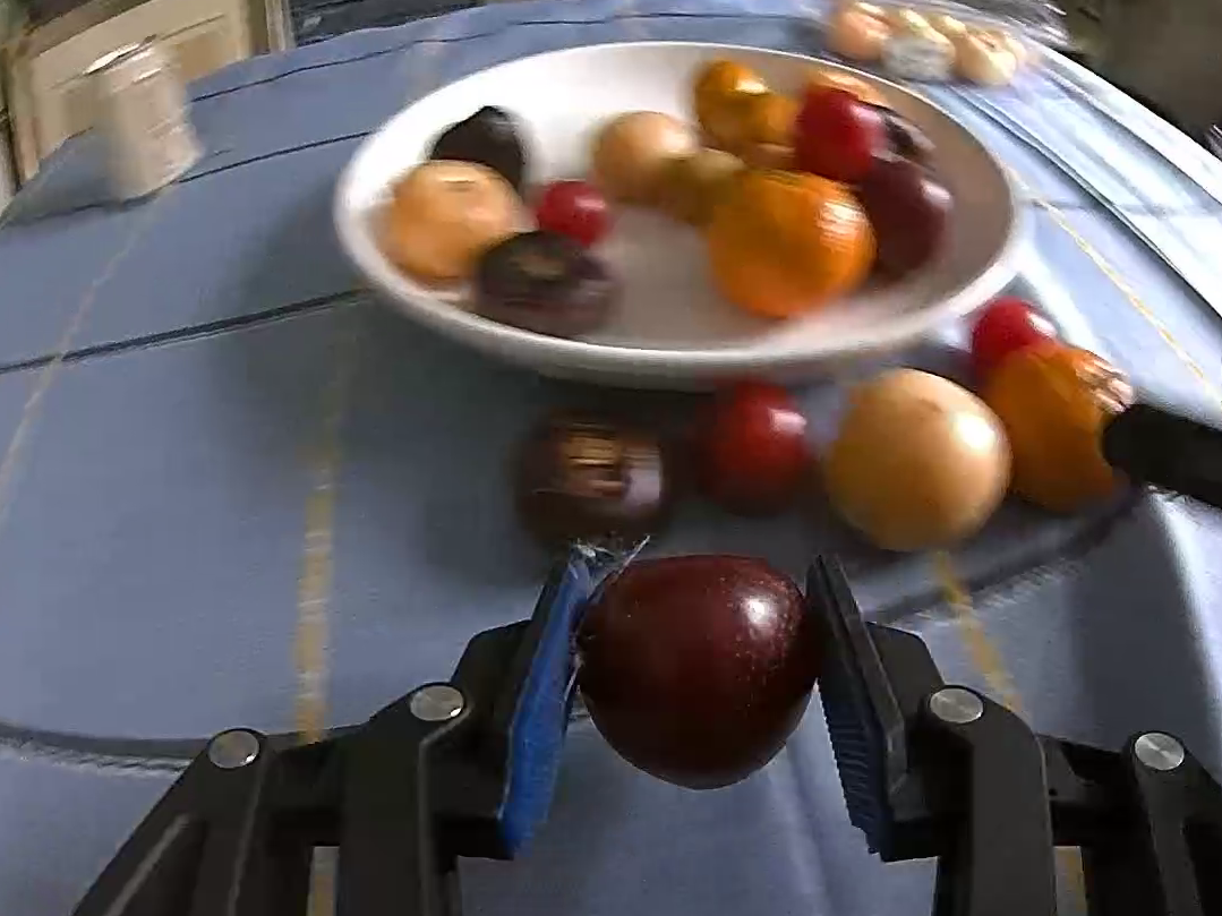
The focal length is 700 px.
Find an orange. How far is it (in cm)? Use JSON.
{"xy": [1052, 422], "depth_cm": 16.1}
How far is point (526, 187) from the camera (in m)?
0.25
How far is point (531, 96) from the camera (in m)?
0.31
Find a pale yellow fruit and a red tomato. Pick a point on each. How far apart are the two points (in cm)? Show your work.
Pale yellow fruit: at (915, 458), depth ≈ 15.3 cm
Red tomato: at (751, 447), depth ≈ 16.4 cm
Gap in the image plane ≈ 3.7 cm
Depth gap = 16.4 - 15.3 = 1.1 cm
Straight-line distance = sqrt(gap in the image plane^2 + depth gap^2) = sqrt(3.7^2 + 1.1^2) = 3.9 cm
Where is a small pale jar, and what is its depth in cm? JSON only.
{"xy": [134, 118], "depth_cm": 27.2}
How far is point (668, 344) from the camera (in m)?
0.21
